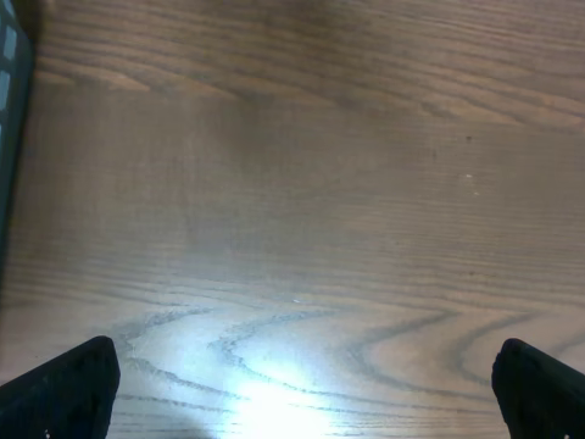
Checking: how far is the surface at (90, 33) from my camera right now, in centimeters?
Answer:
33.4 centimeters.
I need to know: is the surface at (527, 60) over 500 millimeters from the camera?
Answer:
No.
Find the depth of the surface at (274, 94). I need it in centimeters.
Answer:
35.0 centimeters.
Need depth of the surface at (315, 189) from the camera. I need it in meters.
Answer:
0.354 meters.
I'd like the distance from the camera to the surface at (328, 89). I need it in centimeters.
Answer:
35.5 centimeters.
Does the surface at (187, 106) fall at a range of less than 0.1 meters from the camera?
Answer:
No.
